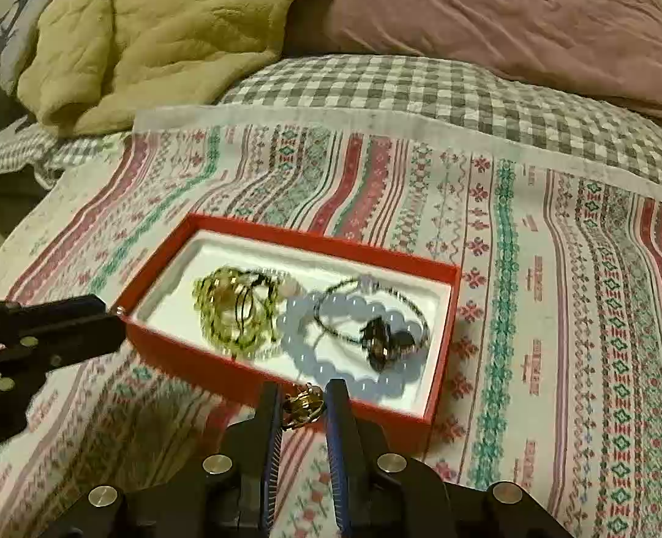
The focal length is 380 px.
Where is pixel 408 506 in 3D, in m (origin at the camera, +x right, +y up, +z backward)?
(0.016, -0.046, -0.063)

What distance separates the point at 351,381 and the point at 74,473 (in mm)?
181

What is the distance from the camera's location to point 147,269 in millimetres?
213

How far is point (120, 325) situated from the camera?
146 millimetres

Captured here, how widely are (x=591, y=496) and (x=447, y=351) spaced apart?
0.415 feet

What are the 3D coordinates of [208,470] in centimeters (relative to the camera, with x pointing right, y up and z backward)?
(-2.6, -4.4, -7.1)

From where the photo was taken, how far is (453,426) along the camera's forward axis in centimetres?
18.9

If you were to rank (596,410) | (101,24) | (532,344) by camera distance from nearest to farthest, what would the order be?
(596,410), (532,344), (101,24)

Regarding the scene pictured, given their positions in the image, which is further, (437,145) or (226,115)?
(226,115)

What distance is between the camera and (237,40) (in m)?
0.519

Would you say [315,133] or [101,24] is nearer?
[315,133]

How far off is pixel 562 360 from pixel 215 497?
222 millimetres

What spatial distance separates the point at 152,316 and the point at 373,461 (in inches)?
6.99

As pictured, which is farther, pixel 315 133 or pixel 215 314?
pixel 315 133

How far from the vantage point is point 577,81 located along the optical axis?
438 mm

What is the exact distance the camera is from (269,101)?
0.412 m

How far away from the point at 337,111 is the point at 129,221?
0.240 m

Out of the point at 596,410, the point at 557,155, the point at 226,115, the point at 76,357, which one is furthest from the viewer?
the point at 226,115

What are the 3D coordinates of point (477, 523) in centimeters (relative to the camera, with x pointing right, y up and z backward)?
(3.2, -5.2, -6.1)

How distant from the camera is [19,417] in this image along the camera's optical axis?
74mm

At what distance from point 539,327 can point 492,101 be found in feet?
0.910

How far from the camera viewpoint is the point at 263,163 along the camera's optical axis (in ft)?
1.244

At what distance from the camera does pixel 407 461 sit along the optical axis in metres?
0.078
